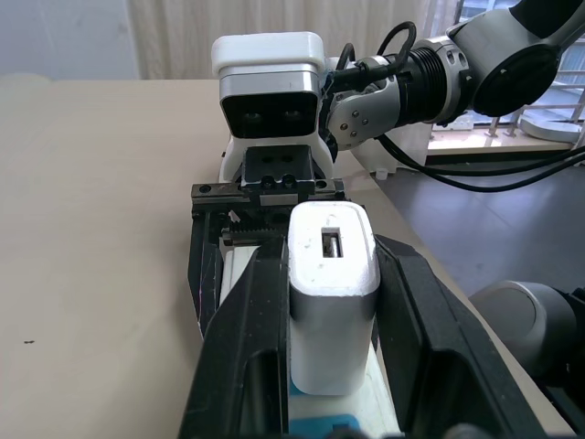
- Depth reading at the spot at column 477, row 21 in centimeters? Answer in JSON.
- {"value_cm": 26.0}
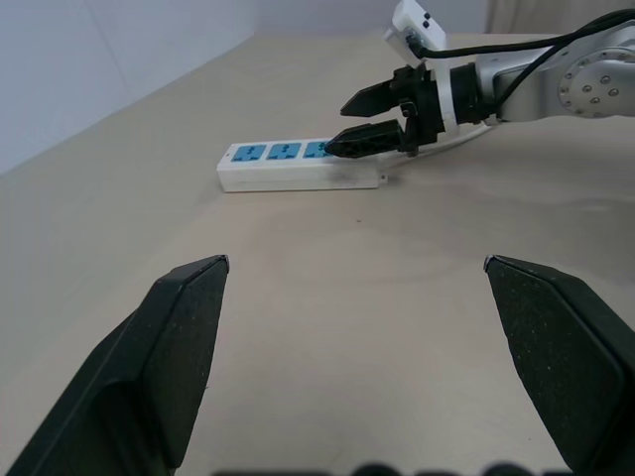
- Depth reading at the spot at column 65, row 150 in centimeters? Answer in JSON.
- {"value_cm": 58.4}
